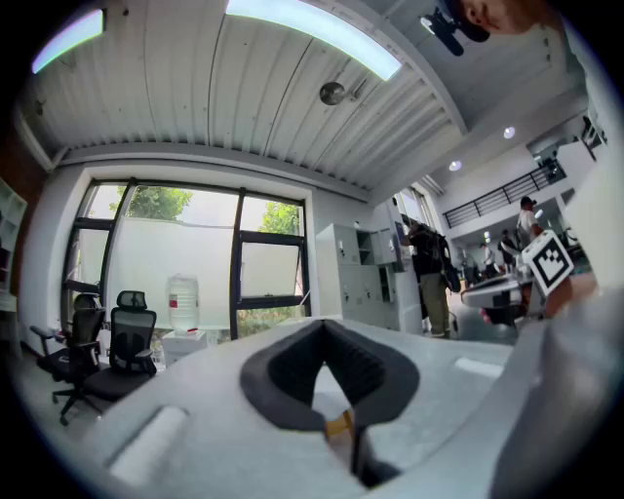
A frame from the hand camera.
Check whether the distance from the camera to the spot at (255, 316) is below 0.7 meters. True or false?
false

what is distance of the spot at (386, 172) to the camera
That's 2.12 meters.

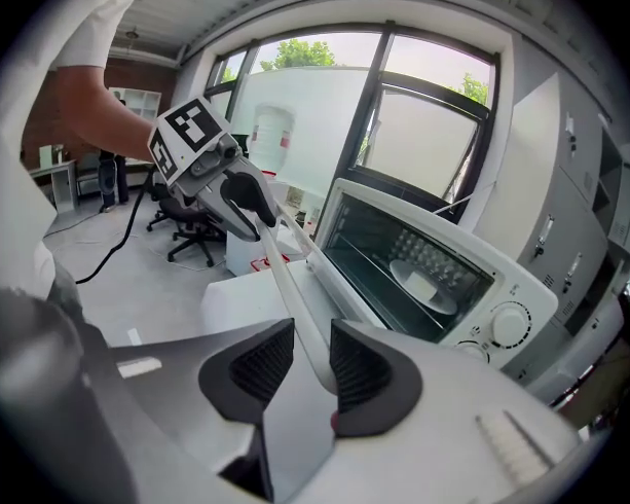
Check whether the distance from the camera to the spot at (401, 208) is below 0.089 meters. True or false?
false

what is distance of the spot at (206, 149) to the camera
That's 0.14 meters.

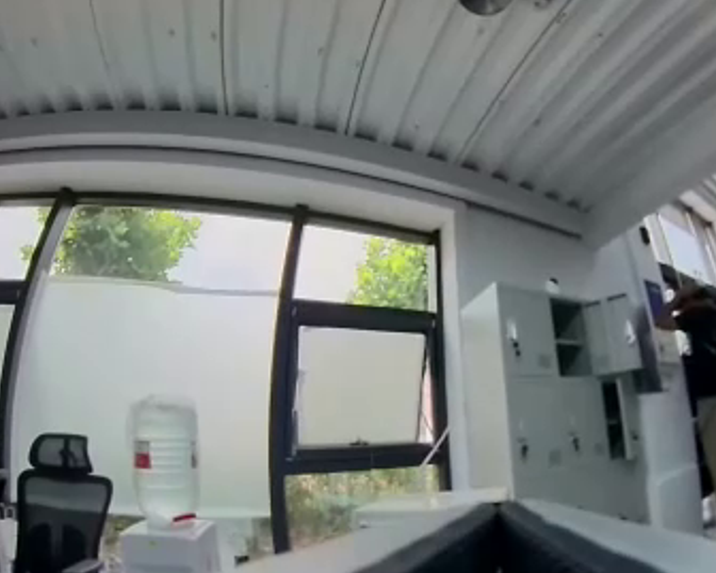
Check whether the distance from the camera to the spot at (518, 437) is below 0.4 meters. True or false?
false

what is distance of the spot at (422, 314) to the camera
That's 1.99 meters.

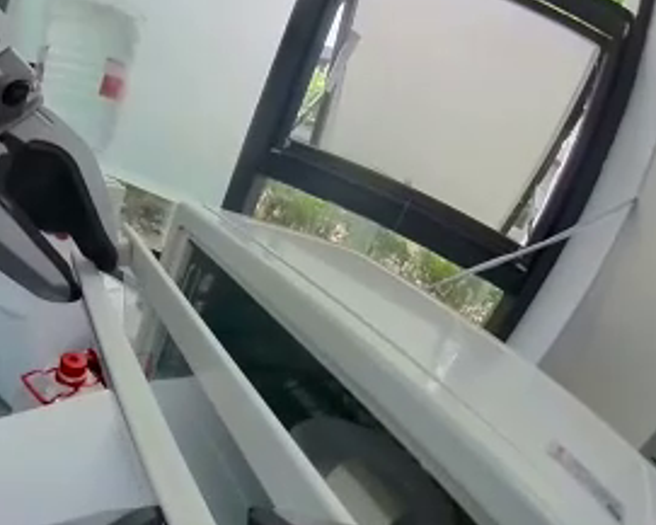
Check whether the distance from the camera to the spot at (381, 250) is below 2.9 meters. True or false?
true

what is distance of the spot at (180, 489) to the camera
That's 0.09 meters.

